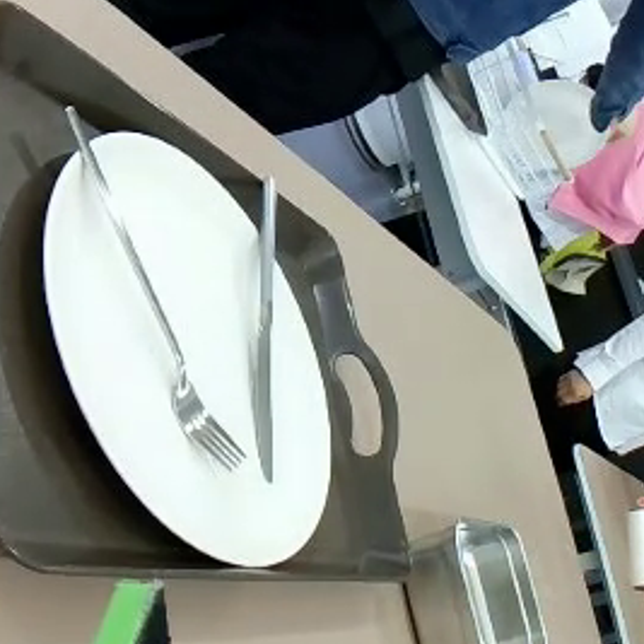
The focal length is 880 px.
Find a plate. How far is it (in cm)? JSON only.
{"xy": [196, 239], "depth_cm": 51.5}
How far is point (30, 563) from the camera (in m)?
0.307
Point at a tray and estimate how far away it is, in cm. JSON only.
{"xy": [51, 498], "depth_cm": 35.0}
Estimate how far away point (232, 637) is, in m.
0.440
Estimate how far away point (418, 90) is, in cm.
150.7
